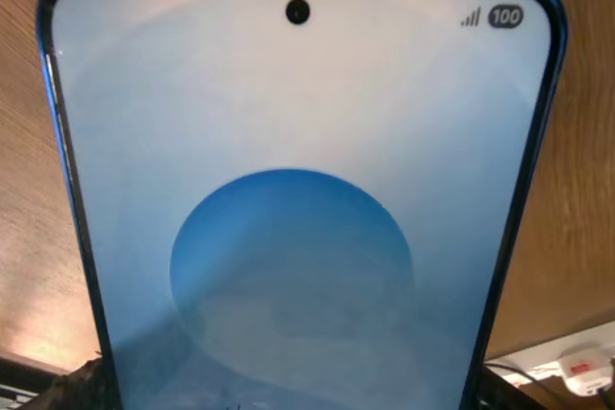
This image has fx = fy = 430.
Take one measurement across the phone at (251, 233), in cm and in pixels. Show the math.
True span ≈ 7.8 cm
Edge pixels: (78, 233), (514, 233)
Apparent span = 514 - 78 = 436 px
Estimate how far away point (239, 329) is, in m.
0.085
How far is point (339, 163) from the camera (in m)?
0.072
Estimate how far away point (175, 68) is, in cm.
6.6
